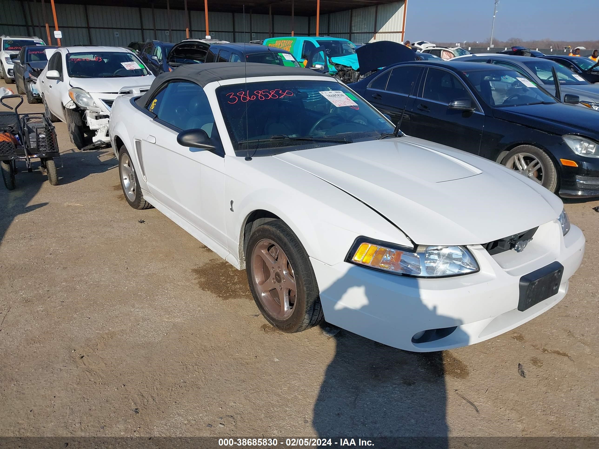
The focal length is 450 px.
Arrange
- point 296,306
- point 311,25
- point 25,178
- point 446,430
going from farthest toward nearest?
1. point 311,25
2. point 25,178
3. point 296,306
4. point 446,430

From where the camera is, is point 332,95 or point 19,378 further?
point 332,95

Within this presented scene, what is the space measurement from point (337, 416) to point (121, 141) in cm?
396

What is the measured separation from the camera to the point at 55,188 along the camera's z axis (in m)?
5.88

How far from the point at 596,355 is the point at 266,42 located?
1721 centimetres

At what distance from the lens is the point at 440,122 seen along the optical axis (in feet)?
19.4

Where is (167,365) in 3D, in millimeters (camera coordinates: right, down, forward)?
(-788, 841, 2699)

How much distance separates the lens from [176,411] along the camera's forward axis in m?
2.36

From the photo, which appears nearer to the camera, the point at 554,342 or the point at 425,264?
the point at 425,264

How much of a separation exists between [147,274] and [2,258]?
137 centimetres

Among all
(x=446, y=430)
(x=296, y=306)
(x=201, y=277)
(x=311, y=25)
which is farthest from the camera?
(x=311, y=25)

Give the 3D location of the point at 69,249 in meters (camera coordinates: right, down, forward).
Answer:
(-2.12, 0.24, 4.18)

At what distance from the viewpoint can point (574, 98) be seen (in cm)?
630

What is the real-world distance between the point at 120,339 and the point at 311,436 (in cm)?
144

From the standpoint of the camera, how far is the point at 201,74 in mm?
3699

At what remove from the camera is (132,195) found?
5.07 metres

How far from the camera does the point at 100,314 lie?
320cm

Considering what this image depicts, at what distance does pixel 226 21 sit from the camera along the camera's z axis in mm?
36219

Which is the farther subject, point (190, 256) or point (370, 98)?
point (370, 98)

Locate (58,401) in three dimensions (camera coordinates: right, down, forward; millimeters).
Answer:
(-1288, 946, 2422)

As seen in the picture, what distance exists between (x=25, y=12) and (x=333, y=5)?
20.4m

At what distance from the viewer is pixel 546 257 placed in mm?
2623

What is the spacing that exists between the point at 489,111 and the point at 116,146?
4.48 metres
